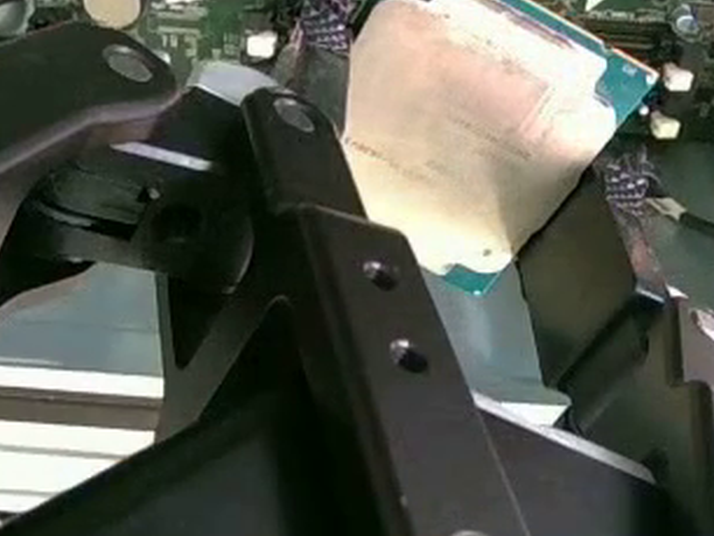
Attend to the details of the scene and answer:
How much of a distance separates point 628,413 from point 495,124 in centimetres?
5.0

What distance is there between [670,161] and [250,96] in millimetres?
262

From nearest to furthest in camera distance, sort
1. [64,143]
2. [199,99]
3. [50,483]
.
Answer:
[64,143], [199,99], [50,483]

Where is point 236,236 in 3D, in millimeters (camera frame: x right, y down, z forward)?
(-14, -4, 111)

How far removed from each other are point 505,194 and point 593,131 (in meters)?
0.017

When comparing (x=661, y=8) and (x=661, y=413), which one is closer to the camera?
(x=661, y=413)

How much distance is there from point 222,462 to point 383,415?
1.2 cm

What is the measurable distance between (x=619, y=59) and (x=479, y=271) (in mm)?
41

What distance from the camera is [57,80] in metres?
0.096

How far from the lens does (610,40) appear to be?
323 millimetres

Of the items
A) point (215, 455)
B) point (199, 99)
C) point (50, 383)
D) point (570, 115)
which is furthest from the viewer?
point (50, 383)

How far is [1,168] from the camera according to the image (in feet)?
0.276

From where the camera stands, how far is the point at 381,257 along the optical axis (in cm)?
8.9

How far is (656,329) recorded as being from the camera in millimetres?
116

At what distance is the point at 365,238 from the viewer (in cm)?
9.0

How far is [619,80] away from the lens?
0.451 feet

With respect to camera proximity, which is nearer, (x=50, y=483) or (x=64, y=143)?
(x=64, y=143)

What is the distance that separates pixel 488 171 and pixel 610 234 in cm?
2.2

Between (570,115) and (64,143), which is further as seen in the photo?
(570,115)

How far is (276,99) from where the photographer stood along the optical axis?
114mm

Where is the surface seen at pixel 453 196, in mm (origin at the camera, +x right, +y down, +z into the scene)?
(15, -11, 146)

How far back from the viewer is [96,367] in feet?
0.763

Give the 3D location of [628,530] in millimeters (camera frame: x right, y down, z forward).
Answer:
(24, 23, 82)
